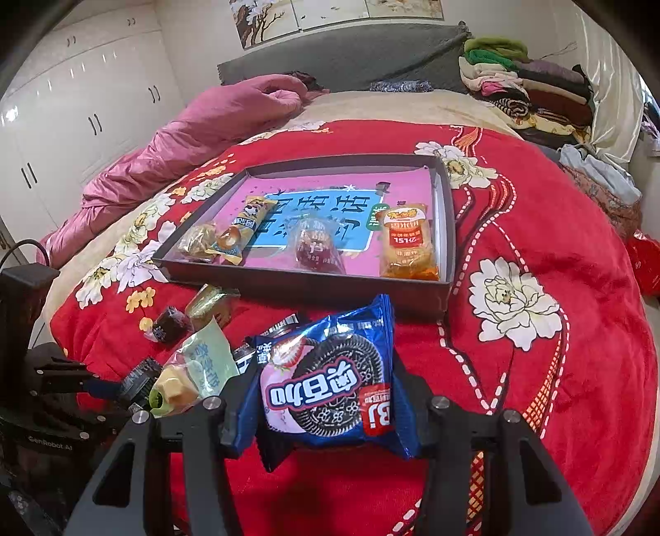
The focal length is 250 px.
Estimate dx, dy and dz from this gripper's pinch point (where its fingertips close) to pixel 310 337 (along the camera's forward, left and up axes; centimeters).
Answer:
(-2.8, 0.8, 1.7)

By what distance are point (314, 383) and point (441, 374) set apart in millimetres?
85

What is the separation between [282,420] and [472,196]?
0.287 meters

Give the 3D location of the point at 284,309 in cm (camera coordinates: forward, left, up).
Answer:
(19.6, 3.4, -1.7)

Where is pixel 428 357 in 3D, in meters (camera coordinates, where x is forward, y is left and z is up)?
(0.147, -0.064, -0.044)

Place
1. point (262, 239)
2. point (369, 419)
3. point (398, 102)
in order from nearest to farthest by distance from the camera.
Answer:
point (369, 419)
point (262, 239)
point (398, 102)

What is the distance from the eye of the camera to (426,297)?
0.152 m

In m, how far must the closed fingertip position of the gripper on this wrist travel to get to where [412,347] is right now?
0.061

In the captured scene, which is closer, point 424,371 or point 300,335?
point 300,335

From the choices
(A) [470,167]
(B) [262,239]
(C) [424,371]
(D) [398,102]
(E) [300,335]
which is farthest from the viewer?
(D) [398,102]

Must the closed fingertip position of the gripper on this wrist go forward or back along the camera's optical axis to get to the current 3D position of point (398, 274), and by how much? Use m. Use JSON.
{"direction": "forward", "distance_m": 0.032}

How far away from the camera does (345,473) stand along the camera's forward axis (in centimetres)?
11.0

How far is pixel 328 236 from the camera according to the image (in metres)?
0.199

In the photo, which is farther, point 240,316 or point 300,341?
point 240,316

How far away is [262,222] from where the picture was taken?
29.0 cm

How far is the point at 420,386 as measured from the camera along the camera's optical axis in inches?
3.32

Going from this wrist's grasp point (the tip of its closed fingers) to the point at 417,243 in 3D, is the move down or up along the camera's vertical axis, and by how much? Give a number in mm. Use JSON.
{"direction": "up", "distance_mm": 69}

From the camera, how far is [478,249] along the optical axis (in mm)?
193

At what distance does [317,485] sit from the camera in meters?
0.108

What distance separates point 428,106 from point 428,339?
982 mm

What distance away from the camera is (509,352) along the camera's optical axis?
0.131m

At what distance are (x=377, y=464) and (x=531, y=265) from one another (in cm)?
20.9

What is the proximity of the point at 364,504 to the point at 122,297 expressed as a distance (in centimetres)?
32.8

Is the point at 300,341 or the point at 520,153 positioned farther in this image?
the point at 520,153

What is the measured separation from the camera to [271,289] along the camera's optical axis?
19.7 cm

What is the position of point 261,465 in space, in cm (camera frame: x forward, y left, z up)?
(12.1, 3.9, -10.5)

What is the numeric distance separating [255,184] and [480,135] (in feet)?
1.595
